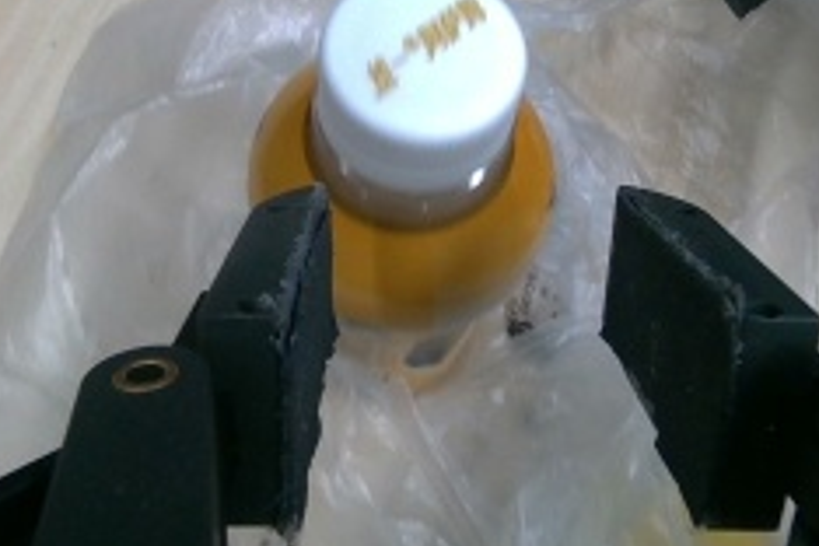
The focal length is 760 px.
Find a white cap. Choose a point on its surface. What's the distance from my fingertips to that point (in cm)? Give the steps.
Where the fingertips would meet: pixel (471, 250), depth: about 11.4 cm
White cap: pixel (425, 36), depth: about 10.7 cm
Ahead = object depth - fingertip depth = 10.7 - 11.4 = -0.7 cm
Right of the fingertips: about -0.7 cm
Down from the fingertips: about -3.0 cm
Total distance = sqrt(ahead^2 + right^2 + down^2) = sqrt((-0.7)^2 + (-0.7)^2 + (-3.0)^2) = 3.2 cm
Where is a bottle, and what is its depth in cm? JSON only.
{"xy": [404, 120], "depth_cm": 10.3}
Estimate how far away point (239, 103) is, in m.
0.22
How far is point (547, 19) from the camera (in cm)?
29.5
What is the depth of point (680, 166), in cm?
28.8
